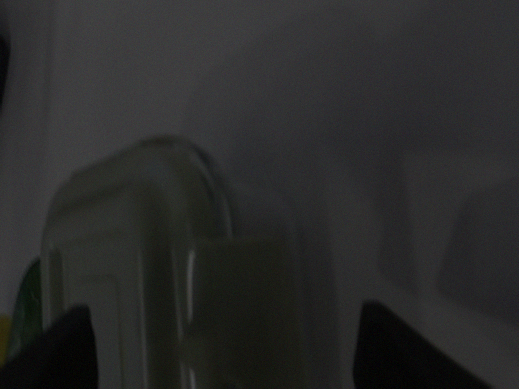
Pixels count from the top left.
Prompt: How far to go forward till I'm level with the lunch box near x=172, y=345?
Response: 0.016 m

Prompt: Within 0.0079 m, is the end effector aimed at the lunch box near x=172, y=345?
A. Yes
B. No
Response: B. No

